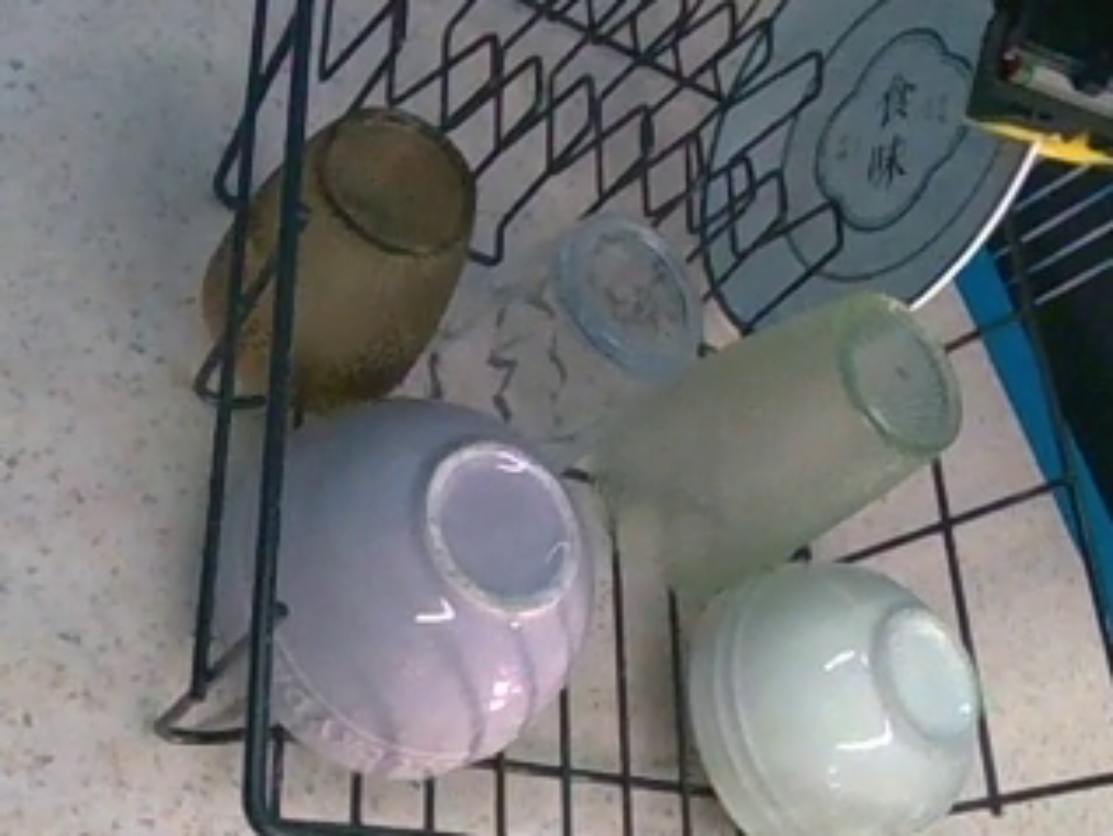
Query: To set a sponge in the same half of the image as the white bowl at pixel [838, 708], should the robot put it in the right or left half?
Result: Right
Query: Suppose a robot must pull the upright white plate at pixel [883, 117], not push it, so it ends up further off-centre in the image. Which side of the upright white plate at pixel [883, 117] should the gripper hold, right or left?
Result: Right
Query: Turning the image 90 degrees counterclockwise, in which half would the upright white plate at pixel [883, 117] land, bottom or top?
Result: Top
